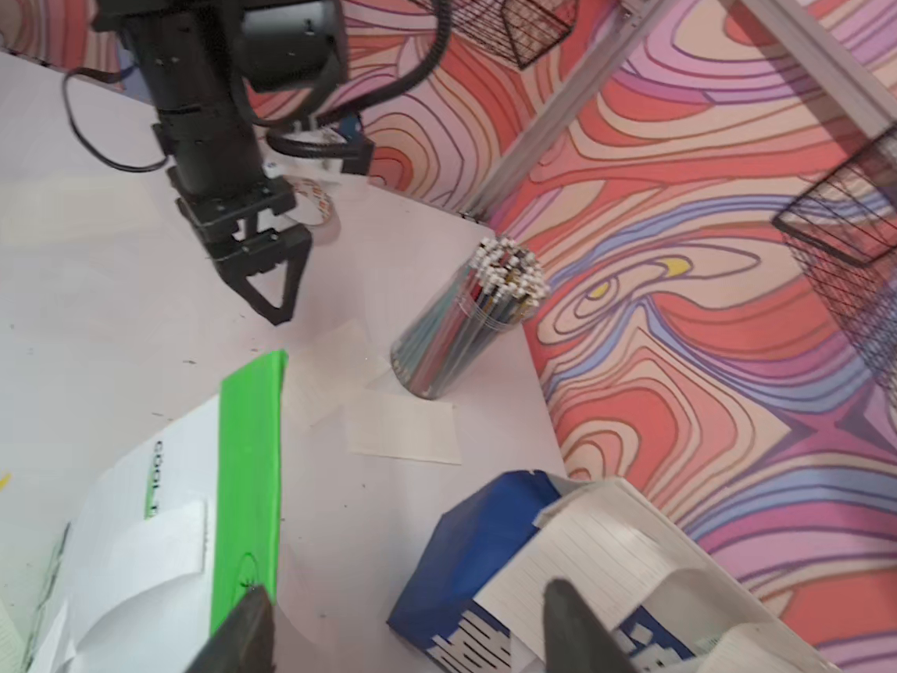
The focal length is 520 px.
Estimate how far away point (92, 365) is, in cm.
44.1
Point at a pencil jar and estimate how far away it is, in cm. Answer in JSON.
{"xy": [494, 290], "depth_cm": 49.7}
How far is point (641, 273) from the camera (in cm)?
66.7
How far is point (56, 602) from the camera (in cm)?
30.1
